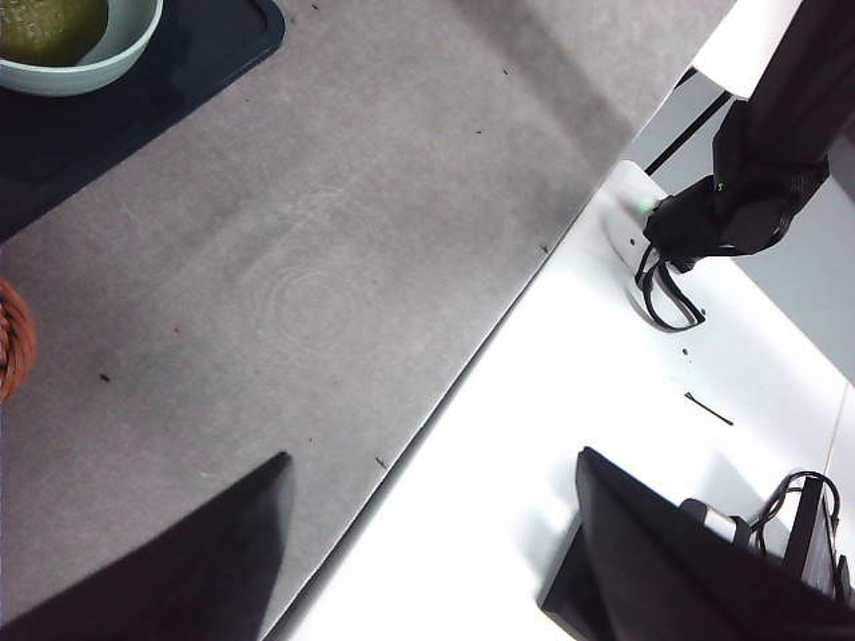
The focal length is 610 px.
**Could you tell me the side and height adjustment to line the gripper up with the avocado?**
20.8 cm to the left, 10.2 cm up

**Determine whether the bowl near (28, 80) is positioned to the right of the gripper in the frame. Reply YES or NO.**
NO

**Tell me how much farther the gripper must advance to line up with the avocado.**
24.6 cm

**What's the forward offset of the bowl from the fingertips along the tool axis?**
22.9 cm

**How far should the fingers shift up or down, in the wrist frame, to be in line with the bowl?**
7.8 cm up

